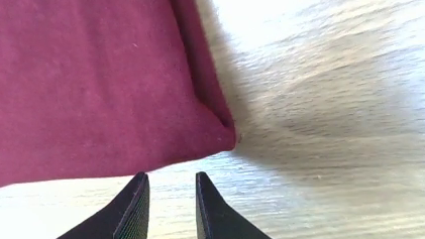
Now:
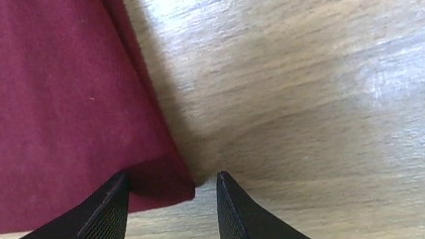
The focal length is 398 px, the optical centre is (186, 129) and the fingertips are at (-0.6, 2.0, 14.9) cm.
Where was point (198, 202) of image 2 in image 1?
[246, 157]
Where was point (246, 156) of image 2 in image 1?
[297, 110]
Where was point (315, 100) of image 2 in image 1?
[373, 50]
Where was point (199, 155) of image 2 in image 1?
[248, 109]
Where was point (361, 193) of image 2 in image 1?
[418, 152]
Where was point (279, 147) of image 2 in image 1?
[331, 101]
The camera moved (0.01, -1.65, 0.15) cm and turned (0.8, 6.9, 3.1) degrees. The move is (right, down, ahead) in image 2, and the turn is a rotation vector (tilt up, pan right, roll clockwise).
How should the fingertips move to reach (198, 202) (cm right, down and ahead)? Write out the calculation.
In image 1: (246, 157)
Lens distortion: small
Corrected for the turn = (246, 157) rotated by (-0.8, -6.9, -3.1) degrees = (199, 160)
Parallax in y = 160 - 202 = -42 px
Pixels from centre = 160 - 129 = 31 px
Depth = (focal length · move down - pixels from centre · move ahead) / parallax = (398 · (-1.65) - 31 · 0.15) / (-42) = (-656.7 - 4.65) / (-42) = -661.35 / (-42) = 15.7 cm
Right of the camera = (x - centre x) · depth / focal length = (198 - 186) · 15.7 / 398 = 0.5 cm
Down from the camera = (y - centre y) · depth / focal length = (202 - 129) · 15.7 / 398 = 2.9 cm
From the fingertips = (right, down, depth) - fingertips = (0.5, 2.9, 15.7) - (-0.6, 2.0, 14.9) = (1.1, 0.9, 0.8) cm
Between the fingers? maybe
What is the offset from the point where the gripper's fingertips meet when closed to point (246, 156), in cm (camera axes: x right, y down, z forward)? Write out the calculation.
In image 1: (297, 110)
Lens distortion: small
Corrected for the turn = (297, 110) rotated by (-0.8, -6.9, -3.1) degrees = (246, 111)
Parallax in y = 111 - 156 = -45 px
Pixels from centre = 111 - 129 = -18 px
Depth = (focal length · move down - pixels from centre · move ahead) / parallax = (398 · (-1.65) - (-18) · 0.15) / (-45) = (-656.7 - (-2.7)) / (-45) = -654 / (-45) = 14.5 cm
Right of the camera = (x - centre x) · depth / focal length = (246 - 186) · 14.5 / 398 = 2.2 cm
Down from the camera = (y - centre y) · depth / focal length = (156 - 129) · 14.5 / 398 = 1.0 cm
From the fingertips = (right, down, depth) - fingertips = (2.2, 1.0, 14.5) - (-0.6, 2.0, 14.9) = (2.8, -1.0, -0.4) cm
Between the fingers? maybe
